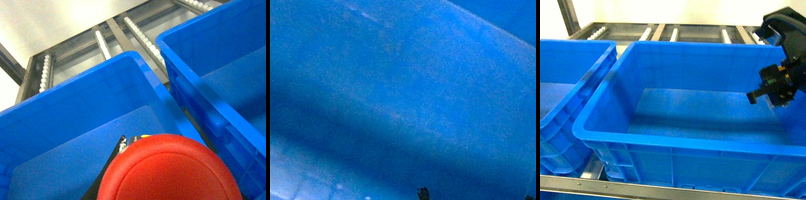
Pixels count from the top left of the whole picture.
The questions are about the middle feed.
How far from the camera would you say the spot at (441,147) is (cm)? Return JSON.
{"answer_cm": 25}

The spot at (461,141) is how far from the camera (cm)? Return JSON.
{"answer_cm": 25}

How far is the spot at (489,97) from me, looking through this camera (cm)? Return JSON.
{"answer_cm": 26}

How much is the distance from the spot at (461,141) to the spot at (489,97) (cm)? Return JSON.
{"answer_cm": 4}

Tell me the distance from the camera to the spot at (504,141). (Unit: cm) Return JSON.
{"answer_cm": 25}

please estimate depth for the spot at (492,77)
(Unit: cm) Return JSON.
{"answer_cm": 27}

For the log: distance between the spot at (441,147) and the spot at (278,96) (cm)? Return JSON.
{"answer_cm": 12}

